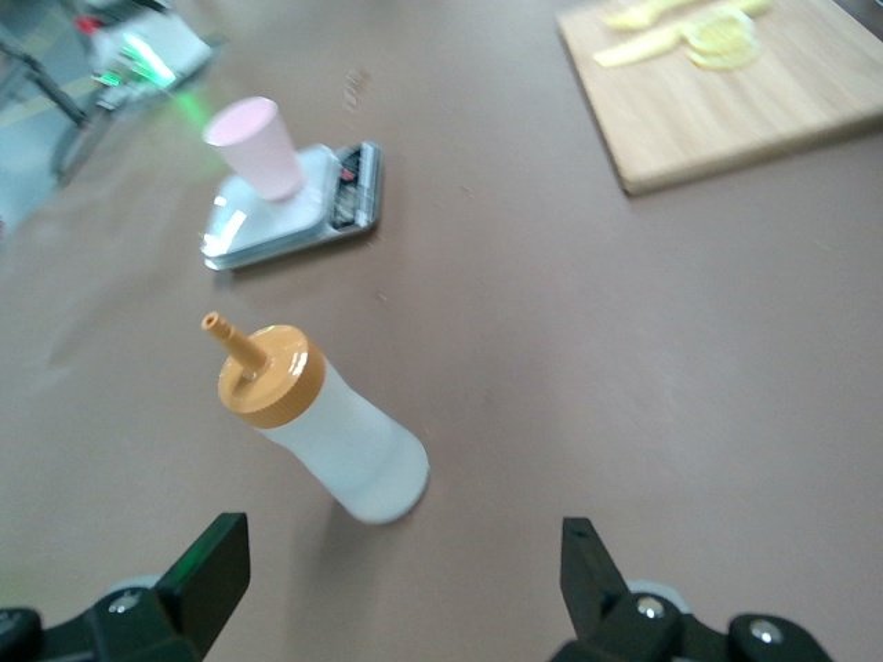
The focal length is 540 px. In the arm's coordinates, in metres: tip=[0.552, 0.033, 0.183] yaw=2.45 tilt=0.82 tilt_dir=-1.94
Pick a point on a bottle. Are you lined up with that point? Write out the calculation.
Bottle: at (280, 385)
Going straight down, the gripper lands at: (531, 621)
Offset right in the image: about -0.080 m
Offset up in the image: about 0.086 m
Image right, in the arm's axes = (cos(yaw), sin(yaw)) = (cos(2.45), sin(2.45)) = (-0.770, 0.638)
Image up, in the arm's axes = (-sin(yaw), cos(yaw)) = (-0.638, -0.770)
Move = offset right * image right + offset up * image up = -0.080 * (-0.770, 0.638) + 0.086 * (-0.638, -0.770) = (0.007, -0.117) m
New position = tip + move = (0.552, 0.033) + (0.007, -0.117) = (0.559, -0.084) m
Length of the move = sqrt(0.007^2 + (-0.117)^2) = 0.117 m
Lined up (within 0.02 m)? 0.117 >= 0.02, so no
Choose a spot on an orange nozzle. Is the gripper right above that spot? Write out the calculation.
Orange nozzle: at (235, 341)
Going straight down, the gripper lands at: (531, 621)
Offset right in the image: about -0.094 m
Offset up in the image: about 0.100 m
Image right, in the arm's axes = (cos(yaw), sin(yaw)) = (cos(2.45), sin(2.45)) = (-0.770, 0.638)
Image up, in the arm's axes = (-sin(yaw), cos(yaw)) = (-0.638, -0.770)
Move = offset right * image right + offset up * image up = -0.094 * (-0.770, 0.638) + 0.100 * (-0.638, -0.770) = (0.009, -0.137) m
New position = tip + move = (0.552, 0.033) + (0.009, -0.137) = (0.561, -0.104) m
Length of the move = sqrt(0.009^2 + (-0.137)^2) = 0.137 m
Lined up (within 0.02 m)? 0.137 >= 0.02, so no
